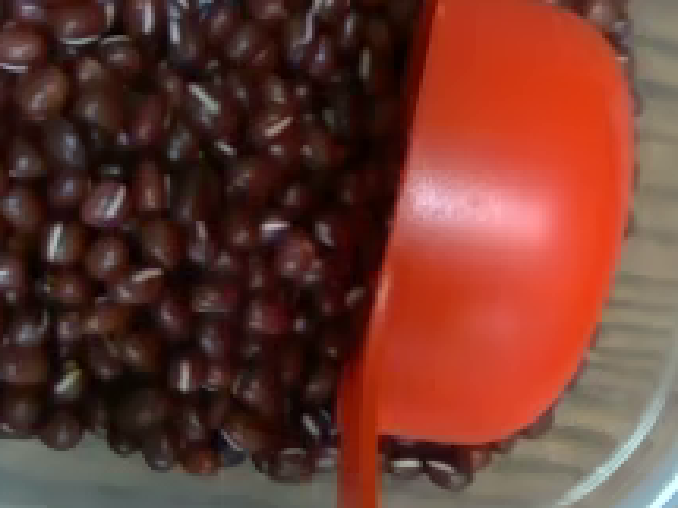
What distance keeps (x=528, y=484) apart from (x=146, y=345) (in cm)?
11.0

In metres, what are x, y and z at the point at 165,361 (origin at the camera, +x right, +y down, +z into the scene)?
(-0.027, 0.017, 0.158)

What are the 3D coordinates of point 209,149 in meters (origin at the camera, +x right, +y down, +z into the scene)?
(-0.019, -0.015, 0.157)

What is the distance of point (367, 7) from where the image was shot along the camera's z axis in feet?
0.534

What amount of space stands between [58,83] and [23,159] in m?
0.011

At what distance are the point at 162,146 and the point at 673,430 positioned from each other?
87 millimetres

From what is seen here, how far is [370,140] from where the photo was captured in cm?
16.2

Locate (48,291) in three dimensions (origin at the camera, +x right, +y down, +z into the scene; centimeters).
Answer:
(-4.2, 0.6, 15.0)

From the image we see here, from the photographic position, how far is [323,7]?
161 millimetres

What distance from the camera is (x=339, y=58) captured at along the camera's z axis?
161 mm

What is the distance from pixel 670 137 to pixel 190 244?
0.118m

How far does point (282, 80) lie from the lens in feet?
0.525

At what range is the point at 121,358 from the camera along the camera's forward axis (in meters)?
0.155

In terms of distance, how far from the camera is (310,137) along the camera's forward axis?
0.520 ft

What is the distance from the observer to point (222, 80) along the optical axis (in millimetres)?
157

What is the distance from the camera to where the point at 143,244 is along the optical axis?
0.498 feet

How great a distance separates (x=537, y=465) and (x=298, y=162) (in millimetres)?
105
